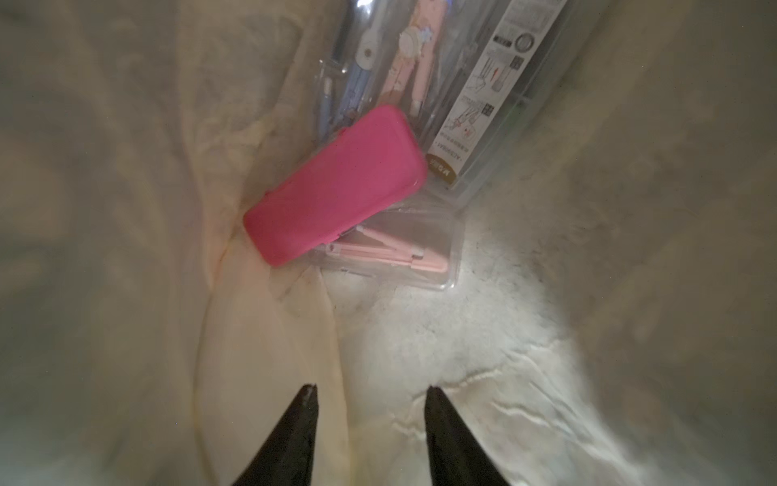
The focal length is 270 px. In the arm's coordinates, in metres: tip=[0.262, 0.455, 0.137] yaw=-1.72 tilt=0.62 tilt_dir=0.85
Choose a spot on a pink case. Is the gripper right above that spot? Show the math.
Pink case: at (368, 169)
Where the gripper would land: (455, 309)
Error right in the image ≈ -0.047 m
Error up in the image ≈ 0.082 m
Image right, in the arm's axes = (cos(yaw), sin(yaw)) = (cos(-1.72), sin(-1.72)) = (-0.149, -0.989)
Image up, in the arm's axes = (-sin(yaw), cos(yaw)) = (0.989, -0.149)
Move = error right * image right + error up * image up = -0.047 * (-0.149, -0.989) + 0.082 * (0.989, -0.149) = (0.088, 0.034) m
Target = tip + move = (0.262, 0.455) + (0.088, 0.034) = (0.350, 0.489) m
Length of the move = sqrt(0.088^2 + 0.034^2) = 0.094 m
Lined up (within 0.02 m)? 0.094 >= 0.02, so no
